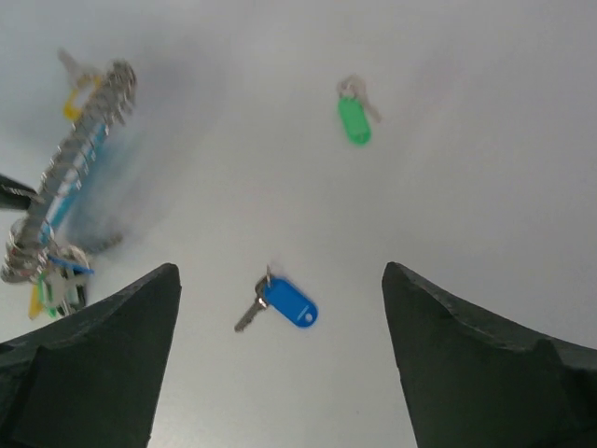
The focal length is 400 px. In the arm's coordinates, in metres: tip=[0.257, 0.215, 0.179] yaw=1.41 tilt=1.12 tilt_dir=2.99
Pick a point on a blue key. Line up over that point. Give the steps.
Blue key: at (283, 296)
Where the gripper would land: (286, 296)
Gap right in the picture ≈ -0.003 m
Gap up in the picture ≈ 0.000 m
Picture right, in the arm's axes = (cos(yaw), sin(yaw)) = (cos(1.41), sin(1.41)) = (0.160, 0.987)
Picture up, in the arm's axes = (-sin(yaw), cos(yaw)) = (-0.987, 0.160)
Move = gap right · picture right + gap up · picture up = -0.003 · (0.160, 0.987) + 0.000 · (-0.987, 0.160) = (0.000, -0.003) m
Target = tip + move = (0.257, 0.215) + (0.000, -0.003) = (0.257, 0.212) m
Distance to move = √(0.000² + (-0.003)²) = 0.003 m
Lined up before the move (within 0.02 m)? 0.003 < 0.02, so yes
